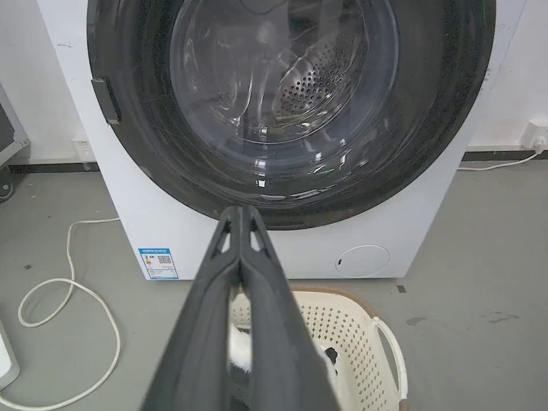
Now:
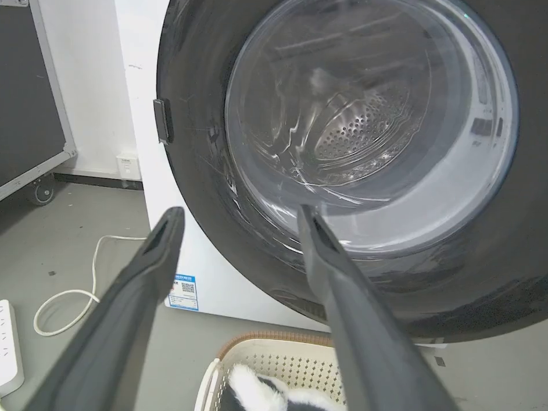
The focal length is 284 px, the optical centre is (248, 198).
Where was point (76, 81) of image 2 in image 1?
[12, 64]
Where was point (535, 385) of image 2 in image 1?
[485, 298]
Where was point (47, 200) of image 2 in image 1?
[8, 195]
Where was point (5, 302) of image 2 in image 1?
out of view
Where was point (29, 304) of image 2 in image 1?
[10, 300]
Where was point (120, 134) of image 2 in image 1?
[71, 116]
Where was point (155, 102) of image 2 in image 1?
[94, 81]
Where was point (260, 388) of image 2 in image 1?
[240, 336]
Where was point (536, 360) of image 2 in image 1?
[485, 277]
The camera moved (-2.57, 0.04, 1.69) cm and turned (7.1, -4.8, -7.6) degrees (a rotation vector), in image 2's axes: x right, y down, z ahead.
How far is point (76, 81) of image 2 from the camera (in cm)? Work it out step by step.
In image 1: (12, 64)
Lens distortion: too large to triangulate
Depth ≈ 98.6 cm
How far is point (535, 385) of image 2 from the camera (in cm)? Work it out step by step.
In image 1: (485, 298)
Lens distortion: too large to triangulate
Depth ≈ 52.1 cm
